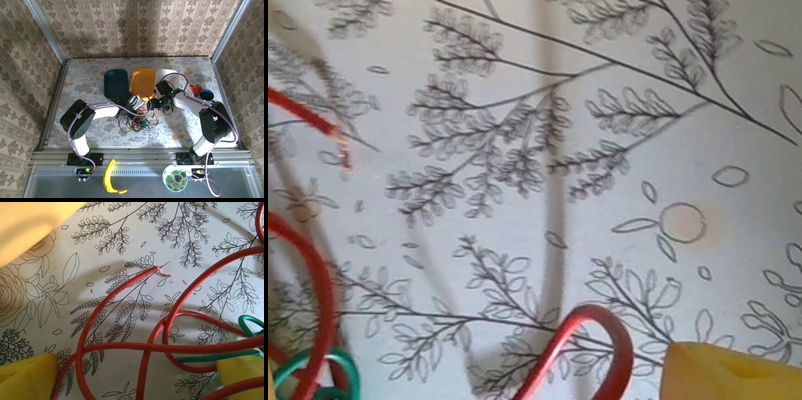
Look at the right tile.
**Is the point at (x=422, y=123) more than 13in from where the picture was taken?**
no

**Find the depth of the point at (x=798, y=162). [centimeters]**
It's roughly 12.1cm from the lens.

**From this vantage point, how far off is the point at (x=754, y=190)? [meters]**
Estimated at 0.125m.

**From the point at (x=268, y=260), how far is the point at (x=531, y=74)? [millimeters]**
Estimated: 93mm.

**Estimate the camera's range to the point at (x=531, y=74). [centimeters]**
It's about 12.9cm away.

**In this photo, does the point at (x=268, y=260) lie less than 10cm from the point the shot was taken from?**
no

